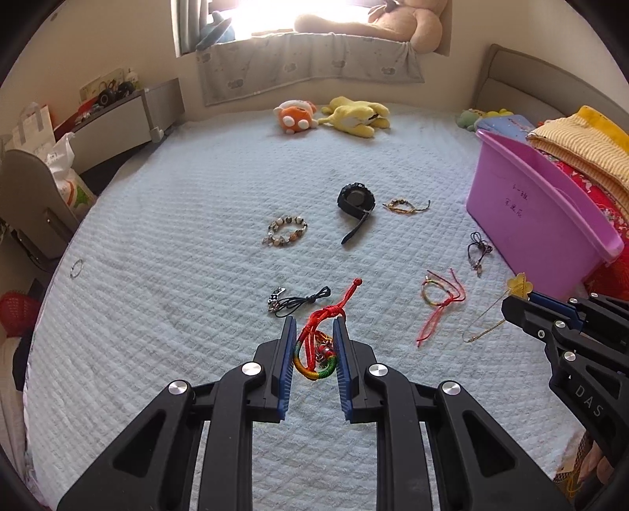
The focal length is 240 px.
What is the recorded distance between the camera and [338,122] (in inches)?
27.15

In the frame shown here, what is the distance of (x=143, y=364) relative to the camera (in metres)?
0.238

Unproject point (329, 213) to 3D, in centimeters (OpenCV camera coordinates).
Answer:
(2.6, -8.9, 42.8)

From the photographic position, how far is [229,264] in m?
0.350

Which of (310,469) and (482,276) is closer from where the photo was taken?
(310,469)

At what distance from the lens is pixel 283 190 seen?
1.562 feet

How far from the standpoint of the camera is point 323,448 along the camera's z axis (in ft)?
0.626

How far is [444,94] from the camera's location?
1.037 m

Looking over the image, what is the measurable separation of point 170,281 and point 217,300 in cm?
9.8

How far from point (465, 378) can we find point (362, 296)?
17.7 centimetres

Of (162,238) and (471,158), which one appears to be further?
(471,158)

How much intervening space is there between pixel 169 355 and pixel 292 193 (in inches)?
14.38

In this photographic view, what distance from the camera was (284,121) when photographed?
668 millimetres

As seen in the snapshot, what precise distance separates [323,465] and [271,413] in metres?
0.191

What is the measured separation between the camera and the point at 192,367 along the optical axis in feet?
0.804

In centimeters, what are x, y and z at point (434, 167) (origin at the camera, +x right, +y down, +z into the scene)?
(33.8, -27.0, 58.1)
